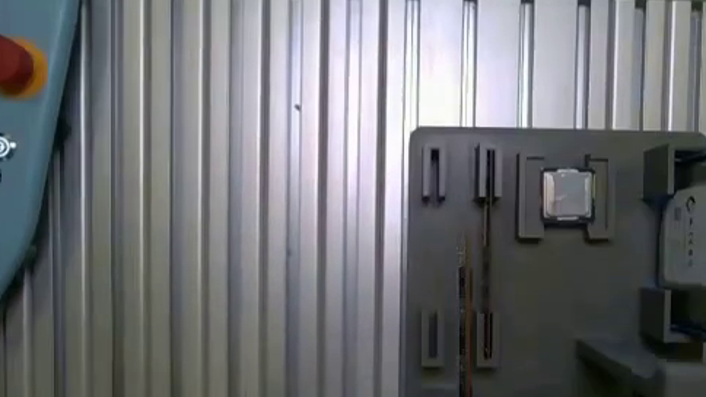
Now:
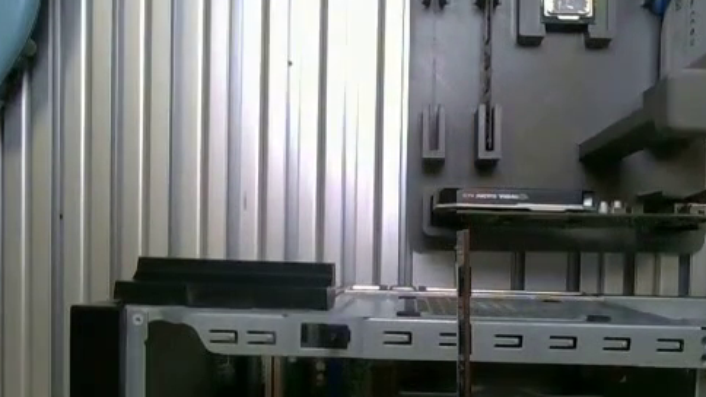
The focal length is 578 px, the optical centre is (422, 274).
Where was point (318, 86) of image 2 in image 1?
[317, 281]
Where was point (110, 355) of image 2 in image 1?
out of view
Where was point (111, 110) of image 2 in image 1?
[111, 305]
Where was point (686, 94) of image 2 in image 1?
[680, 394]
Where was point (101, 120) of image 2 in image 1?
[101, 315]
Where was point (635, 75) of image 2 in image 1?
[633, 270]
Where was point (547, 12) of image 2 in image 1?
[546, 213]
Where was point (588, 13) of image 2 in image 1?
[587, 214]
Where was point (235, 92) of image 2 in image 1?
[234, 287]
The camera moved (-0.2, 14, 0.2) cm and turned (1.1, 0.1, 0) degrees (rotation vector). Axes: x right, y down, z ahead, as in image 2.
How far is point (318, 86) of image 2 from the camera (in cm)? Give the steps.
In image 1: (317, 281)
Lens distortion: small
Without the rotation = (317, 281) rotated by (-1.1, -0.1, 0) degrees = (316, 292)
Parallax in y = 292 − 86 = 206 px
Pixels from centre = 292 − 274 = 18 px
Depth = (focal length × move down − pixels from centre × move ahead) ÷ parallax = (578 × 14 − 18 × 0.2) ÷ 206 = (8092 − 3.6) ÷ 206 = 8088.4 ÷ 206 = 39.3 cm
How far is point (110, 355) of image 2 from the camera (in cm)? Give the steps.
In image 1: out of view, so can't triangulate
Estimated depth ≈ 22.7 cm
